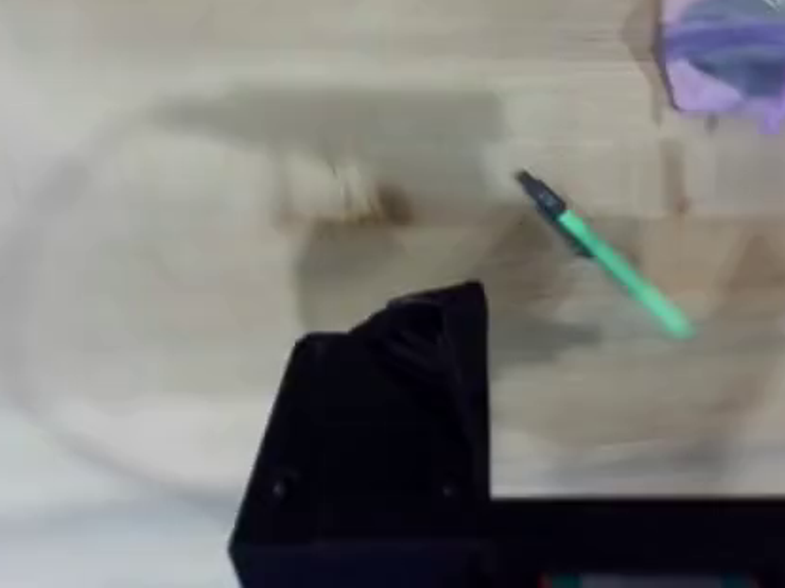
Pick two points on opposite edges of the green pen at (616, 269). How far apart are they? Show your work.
Physical size ≈ 14.3 cm
Opposite edges: (515, 174), (686, 335)
Apparent size = √((686 − 515)² + (335 − 174)²) = 235 px
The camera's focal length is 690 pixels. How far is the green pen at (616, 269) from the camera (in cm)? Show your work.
Distance from the camera = focal length × physical size / apparent size = 690 × 14.3 / 235 = 42.0 cm
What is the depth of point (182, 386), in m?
0.35
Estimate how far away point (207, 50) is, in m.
0.35
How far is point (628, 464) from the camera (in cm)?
42.6
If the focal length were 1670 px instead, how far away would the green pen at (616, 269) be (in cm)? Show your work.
Distance from the camera = focal length × physical size / apparent size = 1670 × 14.3 / 235 = 101.6 cm
